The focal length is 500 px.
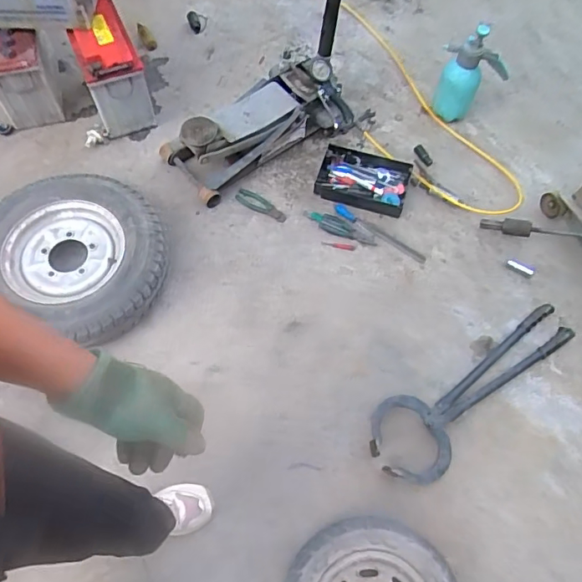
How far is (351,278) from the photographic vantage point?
1485 mm

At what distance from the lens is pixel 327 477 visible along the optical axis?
4.090 feet

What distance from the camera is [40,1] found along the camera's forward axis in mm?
1398

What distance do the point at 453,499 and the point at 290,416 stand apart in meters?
0.441

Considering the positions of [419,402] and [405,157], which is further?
[405,157]

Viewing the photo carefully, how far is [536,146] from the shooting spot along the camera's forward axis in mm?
1583

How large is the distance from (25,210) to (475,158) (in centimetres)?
135.9

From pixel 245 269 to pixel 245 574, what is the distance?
0.788 metres

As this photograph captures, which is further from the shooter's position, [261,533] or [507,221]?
[507,221]

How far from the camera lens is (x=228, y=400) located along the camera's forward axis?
4.353ft

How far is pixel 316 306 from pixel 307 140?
589mm

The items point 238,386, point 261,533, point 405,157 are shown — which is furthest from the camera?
point 405,157

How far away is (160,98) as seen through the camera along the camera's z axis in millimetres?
1801

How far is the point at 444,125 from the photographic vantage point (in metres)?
1.633

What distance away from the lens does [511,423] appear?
4.168 feet

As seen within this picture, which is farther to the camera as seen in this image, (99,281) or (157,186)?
(157,186)

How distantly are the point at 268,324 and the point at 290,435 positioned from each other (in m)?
0.309

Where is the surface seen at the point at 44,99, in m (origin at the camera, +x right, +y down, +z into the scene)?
(-0.785, -0.611, 1.602)

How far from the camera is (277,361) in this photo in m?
1.377

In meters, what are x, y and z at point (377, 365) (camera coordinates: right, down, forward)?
(0.234, 0.202, 1.357)

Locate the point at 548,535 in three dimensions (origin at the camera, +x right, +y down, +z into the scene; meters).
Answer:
(0.594, 0.563, 1.157)

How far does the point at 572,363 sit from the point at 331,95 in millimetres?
1036

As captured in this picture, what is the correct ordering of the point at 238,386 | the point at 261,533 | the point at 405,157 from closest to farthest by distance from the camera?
1. the point at 261,533
2. the point at 238,386
3. the point at 405,157
